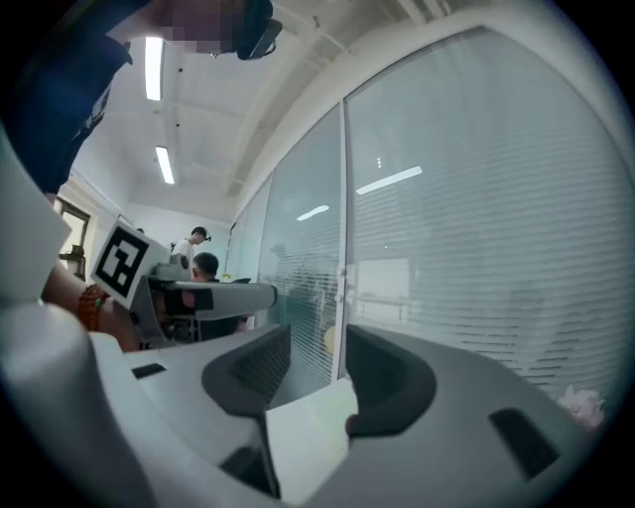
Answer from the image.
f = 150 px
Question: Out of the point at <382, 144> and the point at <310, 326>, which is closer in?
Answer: the point at <382, 144>

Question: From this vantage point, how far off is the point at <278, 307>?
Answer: about 1.016 m

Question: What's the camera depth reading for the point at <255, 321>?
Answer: about 1.330 m

